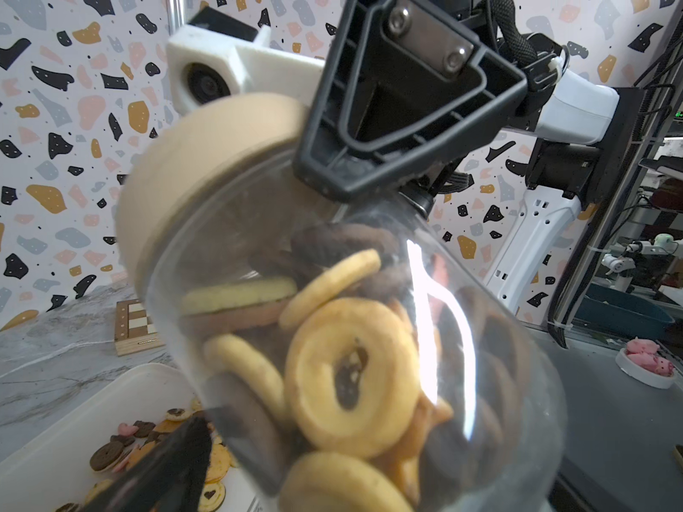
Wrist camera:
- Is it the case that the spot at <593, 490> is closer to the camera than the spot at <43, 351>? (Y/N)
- Y
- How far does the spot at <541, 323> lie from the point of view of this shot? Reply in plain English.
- 67.6cm.
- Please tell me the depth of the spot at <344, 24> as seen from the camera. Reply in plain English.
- It's 8.7cm away.
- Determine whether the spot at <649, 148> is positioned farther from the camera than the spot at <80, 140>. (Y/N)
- N
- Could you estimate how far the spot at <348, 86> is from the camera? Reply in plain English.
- Depth: 8.1cm.
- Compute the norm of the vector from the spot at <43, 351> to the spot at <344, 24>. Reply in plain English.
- They're about 63.1cm apart.
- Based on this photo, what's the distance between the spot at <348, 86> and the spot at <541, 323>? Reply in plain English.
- Best guess: 79.6cm.
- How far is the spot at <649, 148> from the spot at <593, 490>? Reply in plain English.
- Around 70.2cm, point to point.
